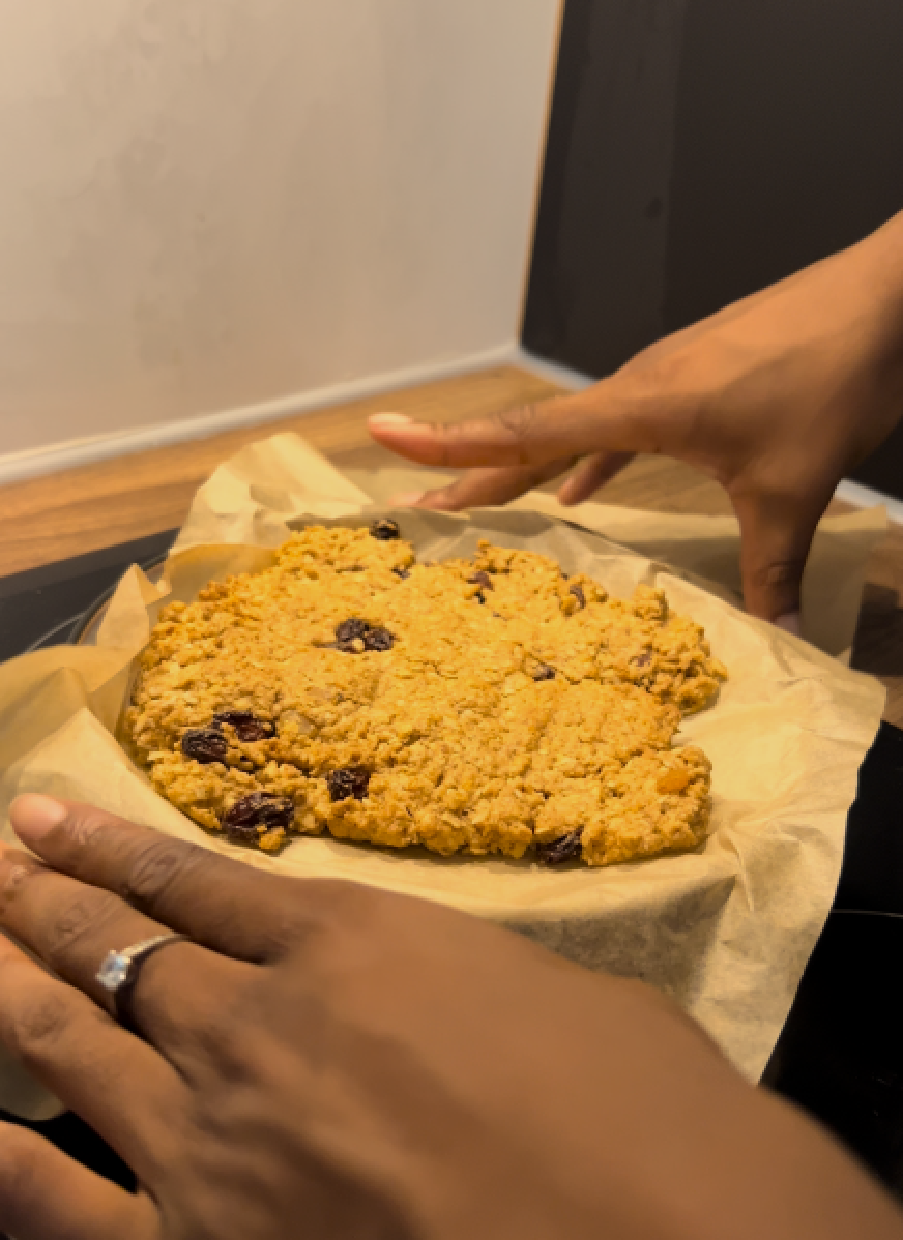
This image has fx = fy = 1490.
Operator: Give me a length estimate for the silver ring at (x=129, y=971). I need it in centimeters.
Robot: 1.9
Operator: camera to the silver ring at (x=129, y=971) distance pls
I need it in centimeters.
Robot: 30.9
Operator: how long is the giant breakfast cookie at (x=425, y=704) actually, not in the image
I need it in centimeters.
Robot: 16.7
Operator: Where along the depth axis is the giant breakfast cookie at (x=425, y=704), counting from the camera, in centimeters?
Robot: 44.5
